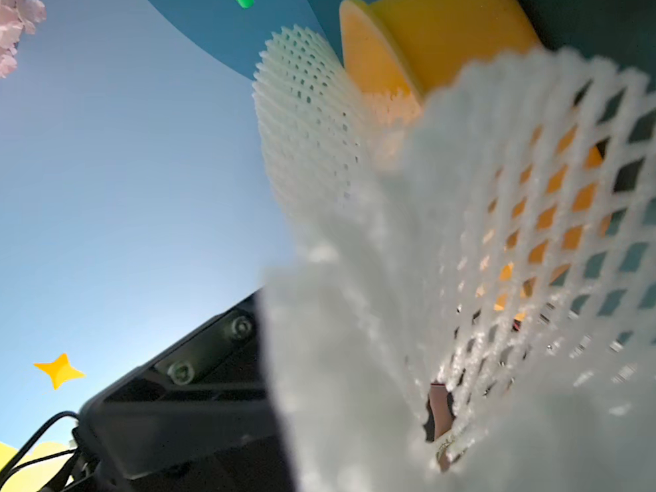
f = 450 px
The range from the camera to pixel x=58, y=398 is 35.5 in.
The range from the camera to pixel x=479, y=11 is 7.0 in.
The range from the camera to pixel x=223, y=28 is 28.9 in.
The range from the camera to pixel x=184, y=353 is 5.4 in.
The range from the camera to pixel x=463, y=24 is 6.9 in.
